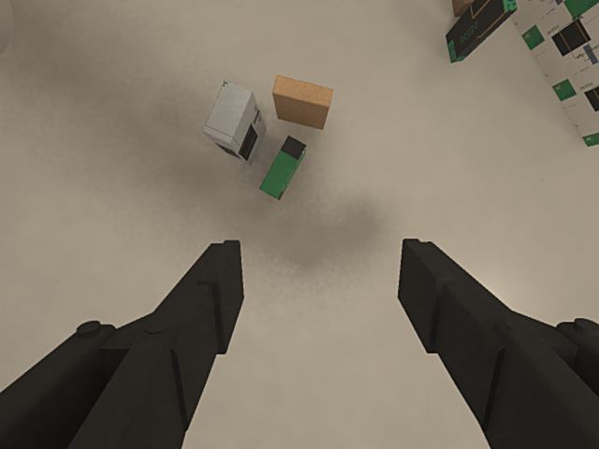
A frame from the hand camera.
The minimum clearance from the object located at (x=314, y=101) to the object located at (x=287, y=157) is 21 millimetres.
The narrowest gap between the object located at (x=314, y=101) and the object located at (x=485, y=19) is 128 millimetres.
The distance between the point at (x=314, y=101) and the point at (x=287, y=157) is 52 millimetres.
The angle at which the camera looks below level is 88 deg.
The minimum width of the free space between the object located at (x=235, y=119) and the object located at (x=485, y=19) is 186 millimetres.
